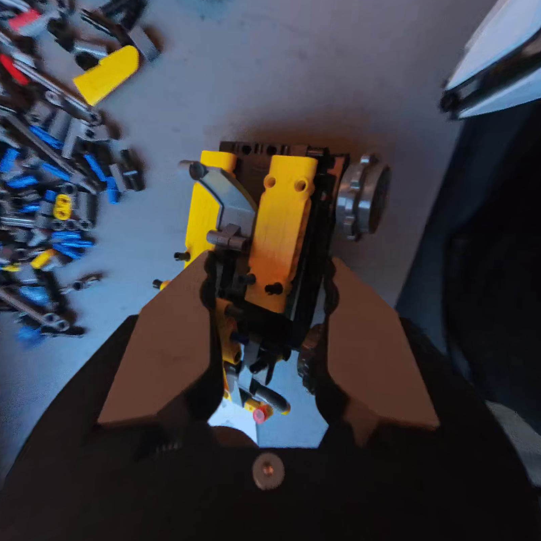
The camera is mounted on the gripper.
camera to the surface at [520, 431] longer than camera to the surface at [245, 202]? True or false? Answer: True.
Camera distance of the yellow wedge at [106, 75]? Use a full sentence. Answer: The yellow wedge at [106, 75] appears at a camera distance of 157 millimeters.
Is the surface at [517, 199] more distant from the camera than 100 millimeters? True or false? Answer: True.
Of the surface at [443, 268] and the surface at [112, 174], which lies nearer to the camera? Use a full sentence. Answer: The surface at [443, 268] and the surface at [112, 174] differ in depth, and the closer of them is the surface at [112, 174].
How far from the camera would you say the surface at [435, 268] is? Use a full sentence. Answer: The picture puts the surface at [435, 268] at a depth of 286 millimeters.
